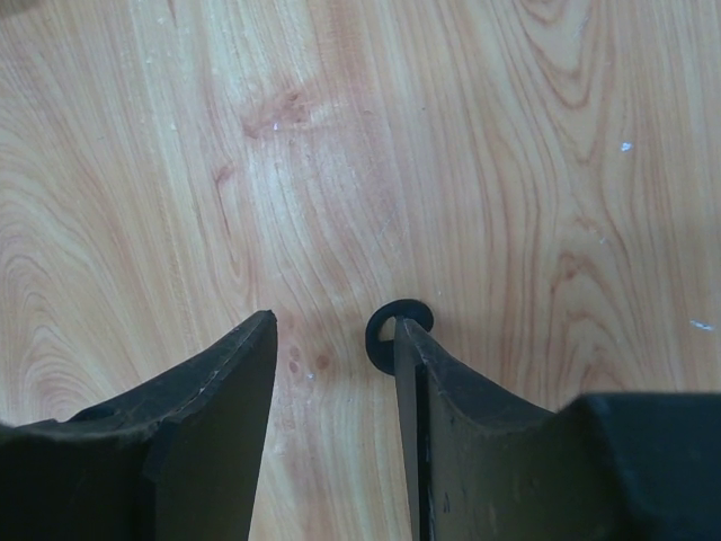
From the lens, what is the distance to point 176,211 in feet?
0.60

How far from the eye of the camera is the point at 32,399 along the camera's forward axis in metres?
0.20

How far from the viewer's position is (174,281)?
0.605 ft

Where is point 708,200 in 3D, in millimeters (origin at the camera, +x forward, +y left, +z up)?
(157, -113, 23)

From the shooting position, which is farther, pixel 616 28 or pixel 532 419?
pixel 616 28

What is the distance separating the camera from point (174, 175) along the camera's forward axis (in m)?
0.18

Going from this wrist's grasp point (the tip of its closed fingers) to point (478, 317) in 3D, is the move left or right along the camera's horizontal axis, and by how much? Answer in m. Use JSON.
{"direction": "right", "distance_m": 0.050}

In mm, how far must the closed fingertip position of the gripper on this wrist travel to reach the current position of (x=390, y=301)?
32

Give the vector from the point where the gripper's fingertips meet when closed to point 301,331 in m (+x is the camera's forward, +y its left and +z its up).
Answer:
(0.030, 0.013, -0.006)

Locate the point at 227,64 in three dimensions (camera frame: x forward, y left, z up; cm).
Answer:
(17.5, 4.9, 7.5)

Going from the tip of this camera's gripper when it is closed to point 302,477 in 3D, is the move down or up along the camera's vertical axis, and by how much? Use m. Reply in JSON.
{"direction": "down", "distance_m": 0.062}

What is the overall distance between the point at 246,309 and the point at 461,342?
0.262 feet

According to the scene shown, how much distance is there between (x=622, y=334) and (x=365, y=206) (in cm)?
9.8

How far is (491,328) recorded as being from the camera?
0.17 meters

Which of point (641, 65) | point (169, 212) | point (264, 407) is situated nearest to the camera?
point (264, 407)

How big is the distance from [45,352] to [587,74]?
22.9 cm

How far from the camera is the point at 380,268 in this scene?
6.83 inches

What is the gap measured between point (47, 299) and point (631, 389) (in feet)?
0.74

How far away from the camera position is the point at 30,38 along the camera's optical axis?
7.24 inches

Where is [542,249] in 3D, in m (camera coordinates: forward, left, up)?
(0.166, -0.062, 0.007)

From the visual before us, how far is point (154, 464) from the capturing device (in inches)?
2.37

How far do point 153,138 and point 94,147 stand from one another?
2.5cm

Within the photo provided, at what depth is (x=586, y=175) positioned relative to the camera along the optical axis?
162 millimetres

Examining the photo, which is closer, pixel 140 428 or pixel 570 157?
pixel 140 428

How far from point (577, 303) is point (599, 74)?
0.08 m

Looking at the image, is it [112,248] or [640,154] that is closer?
[640,154]

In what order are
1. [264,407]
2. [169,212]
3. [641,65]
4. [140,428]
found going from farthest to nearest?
1. [169,212]
2. [641,65]
3. [264,407]
4. [140,428]
